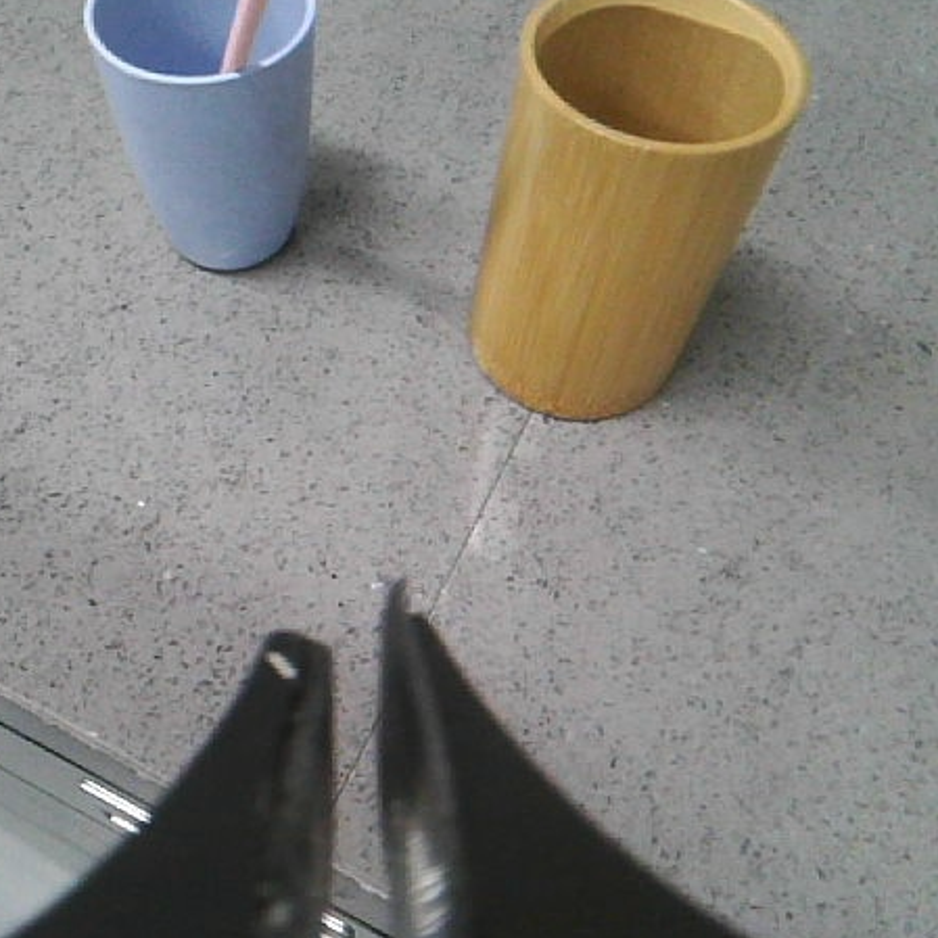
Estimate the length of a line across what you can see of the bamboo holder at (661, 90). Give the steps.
Real size ≈ 7.8 cm
Edges: (506, 140), (732, 250)
Size in the image = √((732 - 506)² + (250 - 140)²) = 251 px
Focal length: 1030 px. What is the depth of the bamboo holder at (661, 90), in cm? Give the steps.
Depth = focal length · real size / size in the image = 1030 · 7.8 / 251 = 32.0 cm
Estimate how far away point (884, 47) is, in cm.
50.6
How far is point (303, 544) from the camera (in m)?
0.357
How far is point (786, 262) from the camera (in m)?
0.428
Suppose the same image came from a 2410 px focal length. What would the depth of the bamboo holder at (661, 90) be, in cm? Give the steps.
Depth = focal length · real size / size in the image = 2410 · 7.8 / 251 = 74.9 cm
